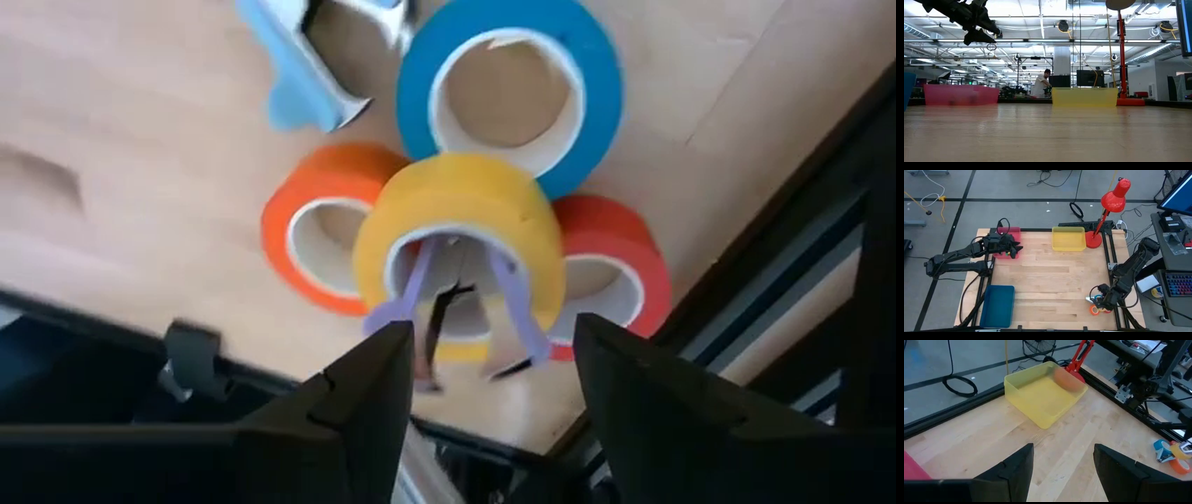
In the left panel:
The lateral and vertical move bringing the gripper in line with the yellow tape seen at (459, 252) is 1 cm left and 1 cm up.
